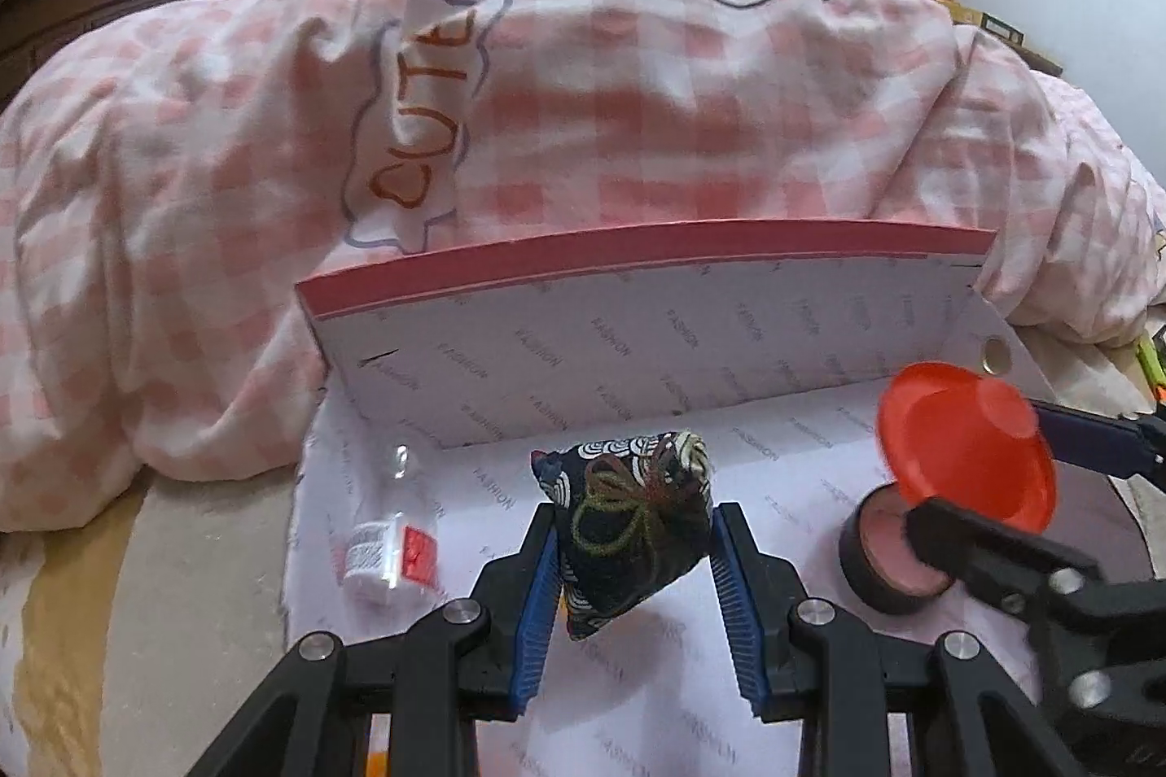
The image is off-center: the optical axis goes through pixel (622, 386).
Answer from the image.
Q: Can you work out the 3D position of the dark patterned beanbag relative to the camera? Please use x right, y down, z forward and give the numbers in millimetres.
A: (-1, 29, 100)
